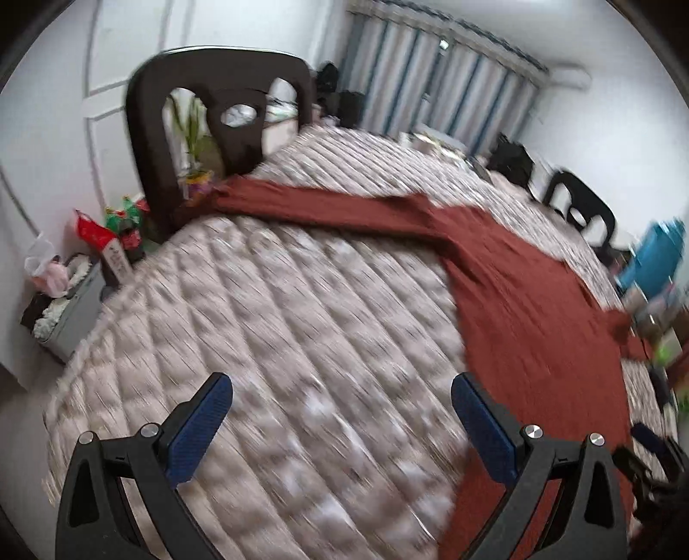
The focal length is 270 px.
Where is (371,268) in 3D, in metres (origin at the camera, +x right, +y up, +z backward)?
(0.027, 0.024, -0.223)

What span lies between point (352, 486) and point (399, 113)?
4397 mm

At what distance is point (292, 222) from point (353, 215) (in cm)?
6.1

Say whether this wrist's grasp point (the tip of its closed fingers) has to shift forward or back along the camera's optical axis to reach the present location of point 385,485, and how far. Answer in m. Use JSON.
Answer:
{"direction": "back", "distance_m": 0.019}

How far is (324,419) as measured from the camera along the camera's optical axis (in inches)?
5.18

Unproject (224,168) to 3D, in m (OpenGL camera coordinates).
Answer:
(-0.173, 0.191, -0.336)

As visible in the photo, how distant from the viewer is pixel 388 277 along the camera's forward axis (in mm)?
218

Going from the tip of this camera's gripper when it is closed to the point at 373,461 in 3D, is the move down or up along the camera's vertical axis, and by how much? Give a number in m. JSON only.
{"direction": "down", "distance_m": 0.053}

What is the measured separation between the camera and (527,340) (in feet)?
0.645

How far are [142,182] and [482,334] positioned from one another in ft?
1.136

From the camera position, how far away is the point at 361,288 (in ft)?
0.663

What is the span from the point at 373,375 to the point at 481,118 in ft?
14.748

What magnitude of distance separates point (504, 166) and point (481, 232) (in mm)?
3102

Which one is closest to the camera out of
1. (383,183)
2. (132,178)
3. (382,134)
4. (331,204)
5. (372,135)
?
(331,204)

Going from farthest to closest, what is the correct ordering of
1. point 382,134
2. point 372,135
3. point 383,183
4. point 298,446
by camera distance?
point 382,134 > point 372,135 > point 383,183 > point 298,446

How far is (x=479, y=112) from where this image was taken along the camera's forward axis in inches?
113.98

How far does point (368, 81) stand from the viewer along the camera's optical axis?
300.2 cm

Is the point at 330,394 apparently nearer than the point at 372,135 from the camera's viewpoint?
Yes

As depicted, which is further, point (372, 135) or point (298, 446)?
point (372, 135)

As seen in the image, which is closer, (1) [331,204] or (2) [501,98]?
(1) [331,204]

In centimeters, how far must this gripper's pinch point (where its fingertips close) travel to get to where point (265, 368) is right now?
4.5

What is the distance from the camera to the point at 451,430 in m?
0.139

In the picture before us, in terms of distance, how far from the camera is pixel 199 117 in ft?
3.680

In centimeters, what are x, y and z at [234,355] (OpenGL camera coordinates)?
(-6.2, -3.5, -14.3)

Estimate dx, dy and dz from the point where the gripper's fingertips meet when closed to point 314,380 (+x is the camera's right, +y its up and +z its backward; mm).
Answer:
(-15, -13, -15)

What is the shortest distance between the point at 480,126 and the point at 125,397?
4607 mm

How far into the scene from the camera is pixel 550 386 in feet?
0.547
